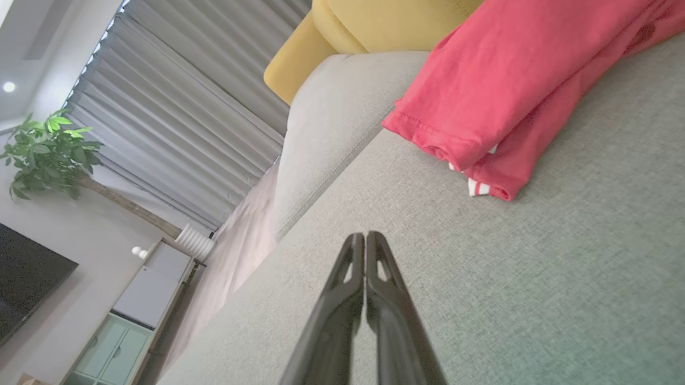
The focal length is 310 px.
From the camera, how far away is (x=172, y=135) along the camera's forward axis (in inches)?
145.88

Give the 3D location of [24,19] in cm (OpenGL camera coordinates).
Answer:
(-265.4, 144.4, -270.3)

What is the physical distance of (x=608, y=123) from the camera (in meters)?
0.166

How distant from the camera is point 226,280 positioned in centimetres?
221.8

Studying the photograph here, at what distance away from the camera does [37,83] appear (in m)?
3.381

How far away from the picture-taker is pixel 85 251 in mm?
2761

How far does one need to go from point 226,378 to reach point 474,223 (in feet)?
0.953

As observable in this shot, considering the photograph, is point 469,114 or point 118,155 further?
point 118,155

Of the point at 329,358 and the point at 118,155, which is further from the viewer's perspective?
the point at 118,155

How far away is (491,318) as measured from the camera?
0.150m

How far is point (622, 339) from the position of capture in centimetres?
10.9

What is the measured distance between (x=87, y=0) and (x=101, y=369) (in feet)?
10.893

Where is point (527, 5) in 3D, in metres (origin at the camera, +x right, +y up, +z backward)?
(0.116, 0.118, -0.196)

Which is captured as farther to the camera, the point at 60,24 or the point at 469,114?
the point at 60,24

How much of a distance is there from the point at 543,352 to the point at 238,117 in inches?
153.19

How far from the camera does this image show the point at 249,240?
2383 mm

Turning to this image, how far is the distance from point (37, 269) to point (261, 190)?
1.833 metres
